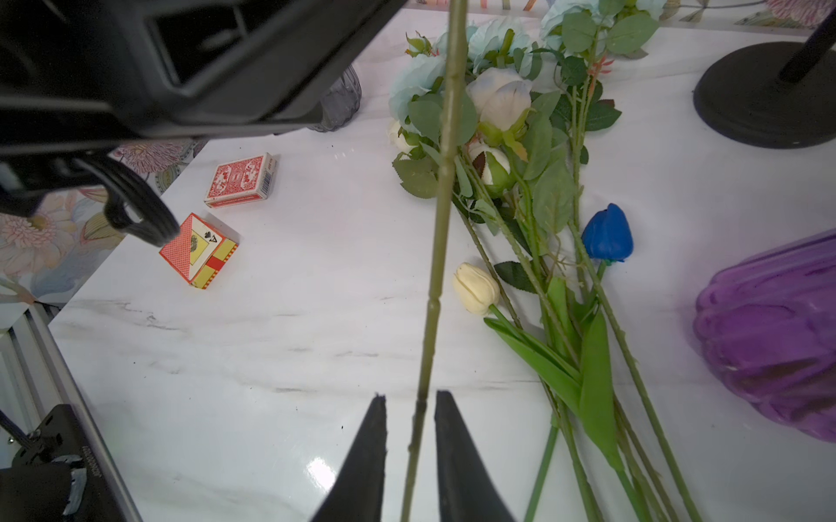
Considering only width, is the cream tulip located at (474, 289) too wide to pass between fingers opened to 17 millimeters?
Yes.
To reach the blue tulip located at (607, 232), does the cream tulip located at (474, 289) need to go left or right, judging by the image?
Right.
